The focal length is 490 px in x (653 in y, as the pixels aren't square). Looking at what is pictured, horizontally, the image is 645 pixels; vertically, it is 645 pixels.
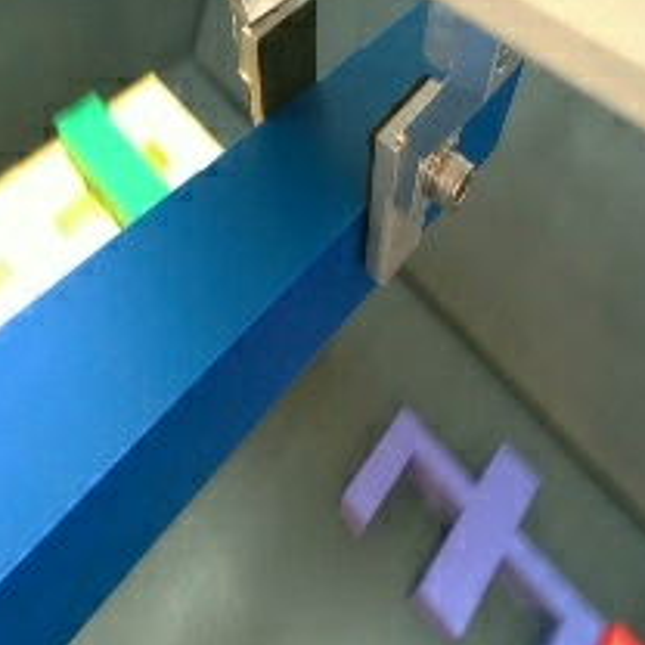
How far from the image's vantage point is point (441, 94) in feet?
0.374

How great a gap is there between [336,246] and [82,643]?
10.91 inches

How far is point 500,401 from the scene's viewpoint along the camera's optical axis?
0.389 metres

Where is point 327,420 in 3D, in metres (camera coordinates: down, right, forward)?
(0.055, 0.003, 0.368)

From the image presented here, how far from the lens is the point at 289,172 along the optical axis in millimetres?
138

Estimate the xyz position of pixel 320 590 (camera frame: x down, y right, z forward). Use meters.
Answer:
(0.131, -0.001, 0.320)

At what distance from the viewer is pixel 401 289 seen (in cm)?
42.3

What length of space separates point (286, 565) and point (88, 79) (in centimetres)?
37.9

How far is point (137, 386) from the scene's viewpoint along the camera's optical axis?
0.337 ft

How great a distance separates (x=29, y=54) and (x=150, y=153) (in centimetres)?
13.5

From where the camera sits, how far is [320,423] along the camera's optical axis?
0.367 metres

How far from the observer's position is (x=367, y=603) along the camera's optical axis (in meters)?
0.320

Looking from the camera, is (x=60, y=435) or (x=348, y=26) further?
(x=348, y=26)

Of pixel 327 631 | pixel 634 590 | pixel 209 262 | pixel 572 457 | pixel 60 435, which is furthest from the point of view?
pixel 572 457

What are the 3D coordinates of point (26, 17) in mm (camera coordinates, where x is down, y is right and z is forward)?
(-193, -250, 390)

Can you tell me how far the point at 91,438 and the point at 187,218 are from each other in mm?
50

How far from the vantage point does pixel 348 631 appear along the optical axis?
1.024ft

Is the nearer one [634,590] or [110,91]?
[634,590]

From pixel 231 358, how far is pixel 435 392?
0.981ft

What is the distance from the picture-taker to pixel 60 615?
100 mm

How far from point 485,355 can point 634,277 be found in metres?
0.111

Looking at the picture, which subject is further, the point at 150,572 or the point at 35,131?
the point at 35,131

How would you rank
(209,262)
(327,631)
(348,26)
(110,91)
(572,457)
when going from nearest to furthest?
(209,262) < (327,631) < (572,457) < (348,26) < (110,91)
